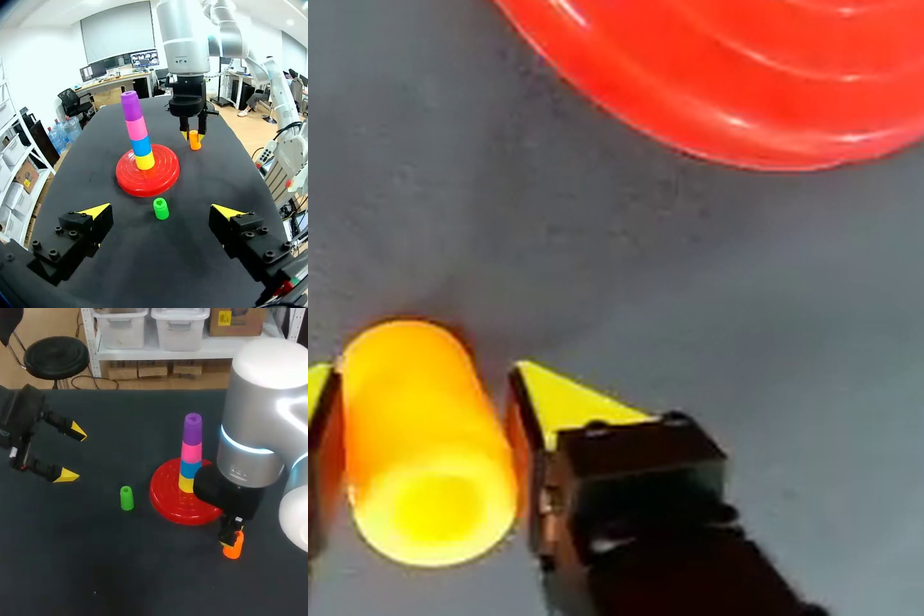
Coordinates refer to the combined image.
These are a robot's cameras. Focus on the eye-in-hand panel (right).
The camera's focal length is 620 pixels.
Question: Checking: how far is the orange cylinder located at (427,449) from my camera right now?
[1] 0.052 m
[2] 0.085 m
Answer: [2]

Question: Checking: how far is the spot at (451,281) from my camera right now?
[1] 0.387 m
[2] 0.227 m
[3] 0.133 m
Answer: [3]

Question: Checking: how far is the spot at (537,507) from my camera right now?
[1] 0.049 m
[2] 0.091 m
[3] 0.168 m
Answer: [2]

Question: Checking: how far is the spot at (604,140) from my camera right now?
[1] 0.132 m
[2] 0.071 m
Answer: [1]

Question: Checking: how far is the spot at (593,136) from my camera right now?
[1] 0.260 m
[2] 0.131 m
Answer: [2]

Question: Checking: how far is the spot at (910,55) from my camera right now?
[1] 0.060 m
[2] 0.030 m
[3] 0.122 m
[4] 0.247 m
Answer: [3]

